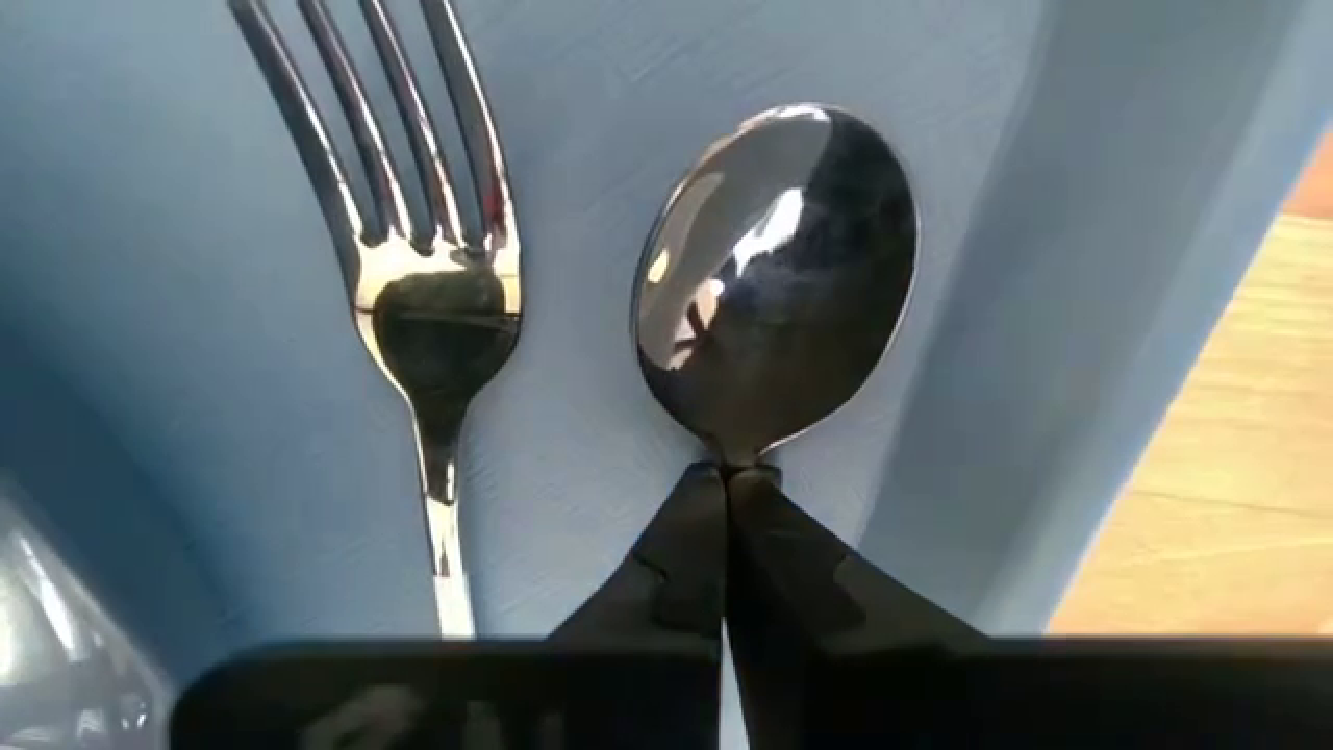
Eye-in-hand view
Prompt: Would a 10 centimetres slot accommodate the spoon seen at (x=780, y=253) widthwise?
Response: yep

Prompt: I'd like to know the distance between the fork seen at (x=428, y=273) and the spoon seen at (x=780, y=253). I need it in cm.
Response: roughly 5.4 centimetres

